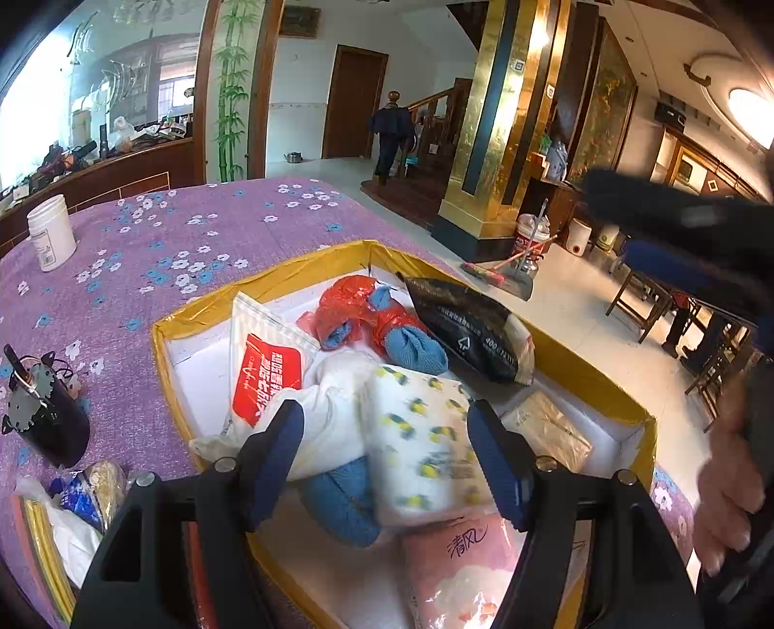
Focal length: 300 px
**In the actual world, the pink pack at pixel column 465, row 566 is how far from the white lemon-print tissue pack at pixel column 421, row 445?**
Roughly 66 mm.

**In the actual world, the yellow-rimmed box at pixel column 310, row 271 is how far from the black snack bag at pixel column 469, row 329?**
Roughly 150 mm.

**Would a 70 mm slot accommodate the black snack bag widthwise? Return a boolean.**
true

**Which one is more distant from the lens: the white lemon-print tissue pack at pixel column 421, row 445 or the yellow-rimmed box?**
The yellow-rimmed box is farther.

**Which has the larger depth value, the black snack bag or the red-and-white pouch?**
The farther one is the black snack bag.

